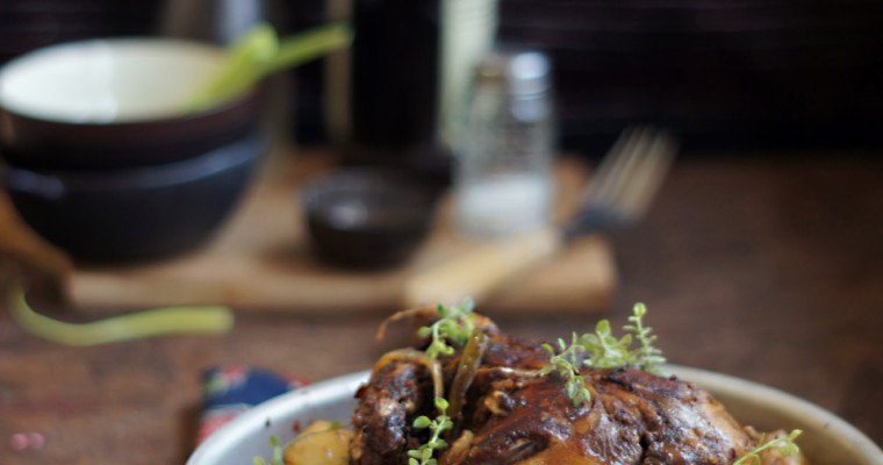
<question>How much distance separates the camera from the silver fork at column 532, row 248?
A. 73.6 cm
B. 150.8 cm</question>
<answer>A. 73.6 cm</answer>
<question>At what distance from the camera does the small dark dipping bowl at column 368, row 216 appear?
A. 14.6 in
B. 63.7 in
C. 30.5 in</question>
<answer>C. 30.5 in</answer>
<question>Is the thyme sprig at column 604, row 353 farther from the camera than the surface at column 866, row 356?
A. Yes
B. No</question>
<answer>B. No</answer>
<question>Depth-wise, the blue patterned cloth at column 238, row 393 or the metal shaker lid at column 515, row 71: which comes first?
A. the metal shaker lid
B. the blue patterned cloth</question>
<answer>B. the blue patterned cloth</answer>
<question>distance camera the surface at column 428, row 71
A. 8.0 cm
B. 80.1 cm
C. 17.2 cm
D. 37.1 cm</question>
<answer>B. 80.1 cm</answer>
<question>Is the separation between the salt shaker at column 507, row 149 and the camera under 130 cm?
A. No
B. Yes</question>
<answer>B. Yes</answer>
